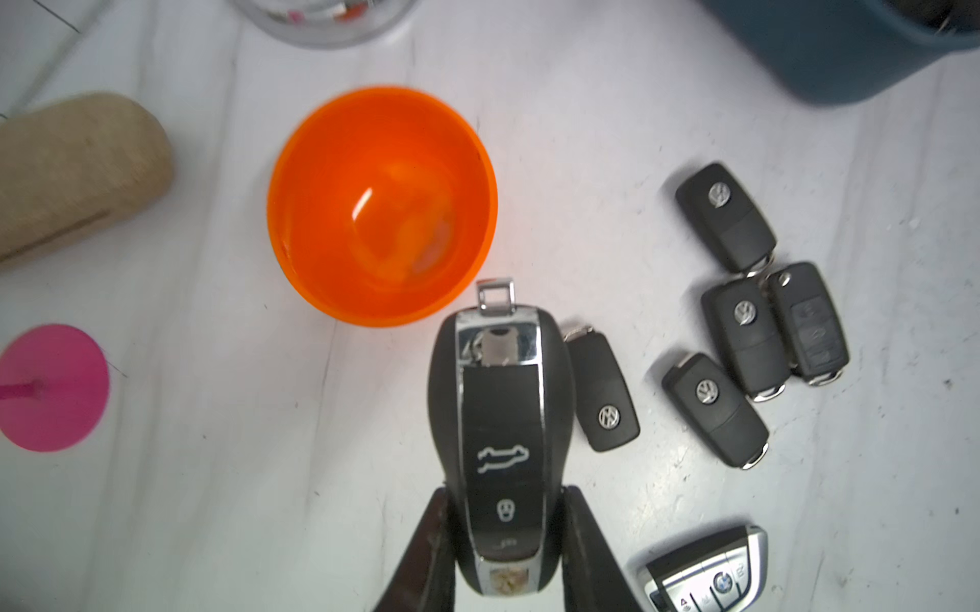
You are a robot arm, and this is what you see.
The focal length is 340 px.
From the viewpoint of this photo, the orange bowl at (383, 189) is 0.21 meters away.
From the image, the width of the black car key at (706, 396) is estimated at 0.03 meters.
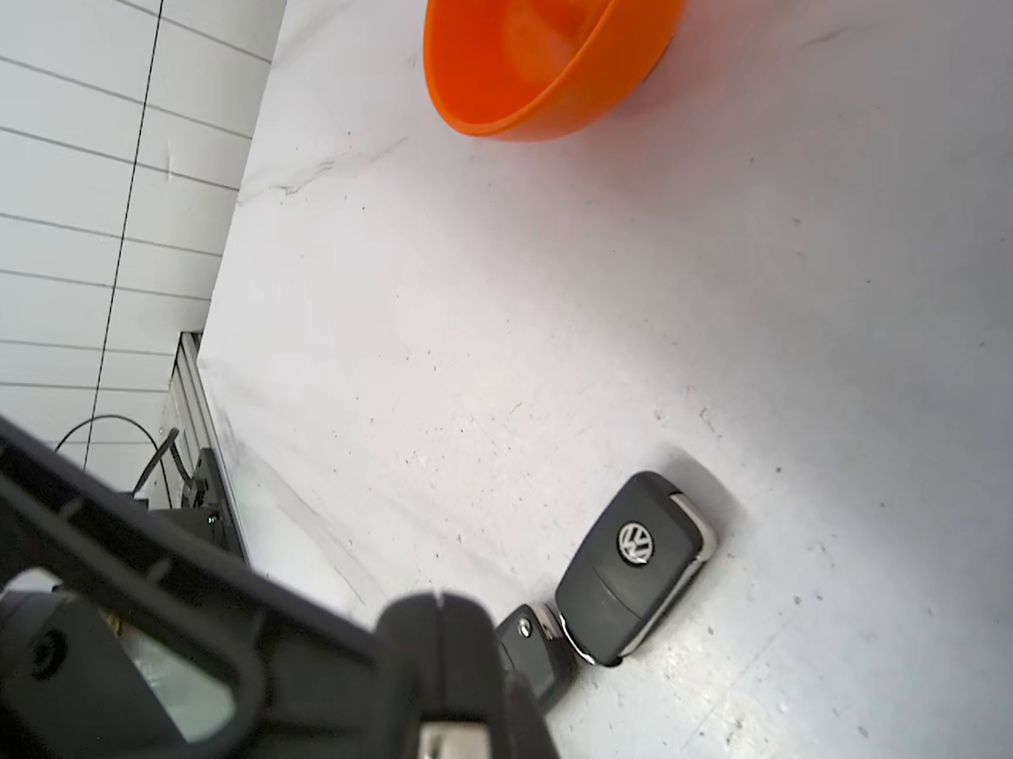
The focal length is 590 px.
From the viewpoint of this photo, the black car key at (647, 548) is 0.19 meters away.
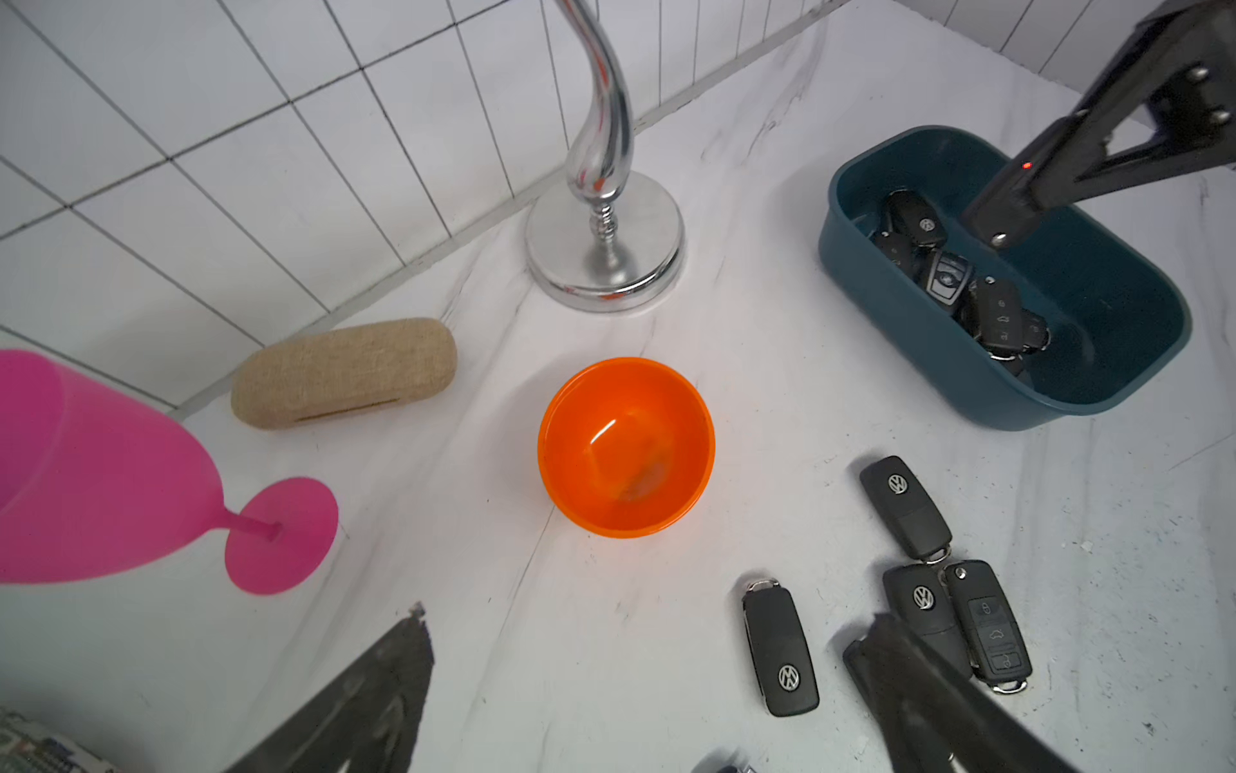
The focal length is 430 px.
From the viewpoint of this photo, the orange bowl at (628, 444) is 0.31 meters away.
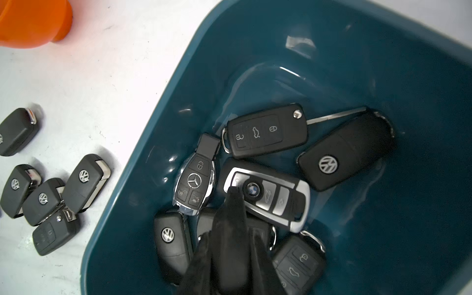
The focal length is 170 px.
From the viewpoint of this photo, the black car key at (361, 140) is 0.12 meters away.
